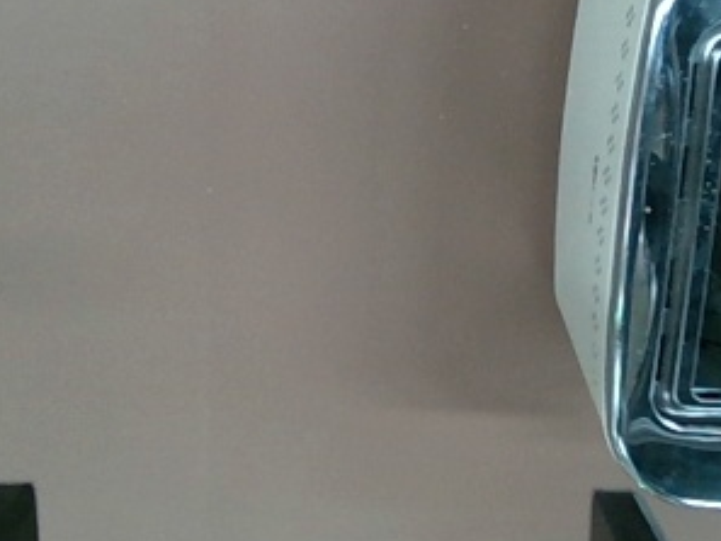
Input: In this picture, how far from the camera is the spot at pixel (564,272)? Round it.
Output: 50 cm
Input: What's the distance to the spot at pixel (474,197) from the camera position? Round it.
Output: 54 cm
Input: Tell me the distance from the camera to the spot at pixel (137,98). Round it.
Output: 53 cm
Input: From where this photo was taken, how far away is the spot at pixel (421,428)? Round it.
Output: 59 cm
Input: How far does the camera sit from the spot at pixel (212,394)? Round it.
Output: 59 cm
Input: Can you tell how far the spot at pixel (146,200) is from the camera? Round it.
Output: 55 cm
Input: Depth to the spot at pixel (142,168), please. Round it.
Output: 54 cm
